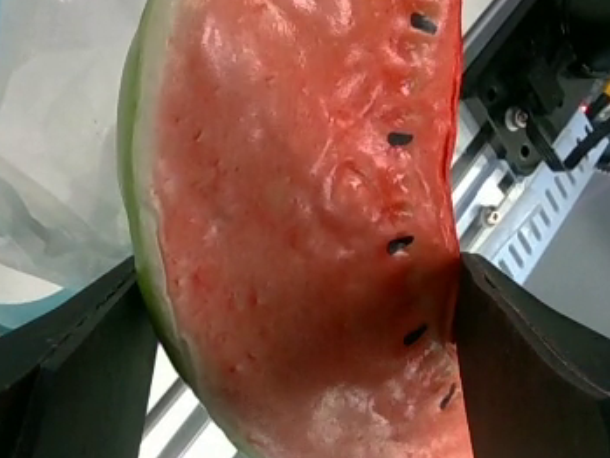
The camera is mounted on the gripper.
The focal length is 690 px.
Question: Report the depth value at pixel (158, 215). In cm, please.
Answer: Depth: 11 cm.

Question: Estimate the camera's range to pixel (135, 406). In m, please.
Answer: I'd say 0.13 m.

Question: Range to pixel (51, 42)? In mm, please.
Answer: 227 mm, roughly.

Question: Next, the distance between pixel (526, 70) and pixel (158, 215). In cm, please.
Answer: My estimate is 30 cm.

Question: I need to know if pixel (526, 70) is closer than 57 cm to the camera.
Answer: yes

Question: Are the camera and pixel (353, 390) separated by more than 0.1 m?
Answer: yes

